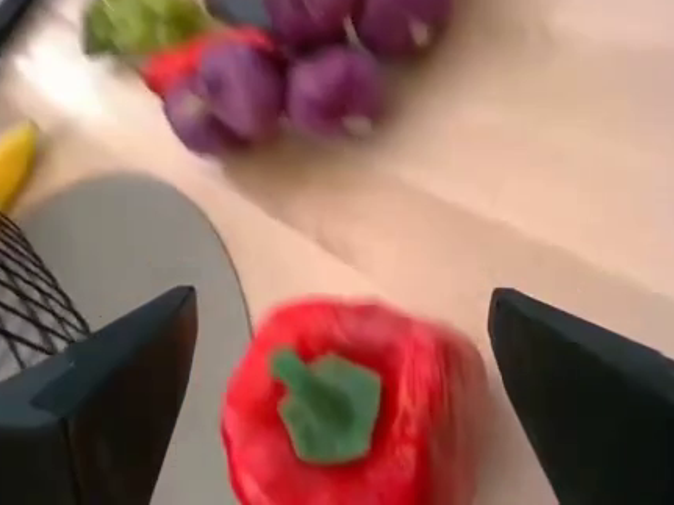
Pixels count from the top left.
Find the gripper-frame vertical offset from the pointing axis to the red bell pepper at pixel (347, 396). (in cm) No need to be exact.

4 centimeters down.

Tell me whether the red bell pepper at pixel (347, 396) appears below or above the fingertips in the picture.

Below.

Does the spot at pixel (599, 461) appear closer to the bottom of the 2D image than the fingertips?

Yes.

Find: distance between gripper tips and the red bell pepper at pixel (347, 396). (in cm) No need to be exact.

~4 centimeters.

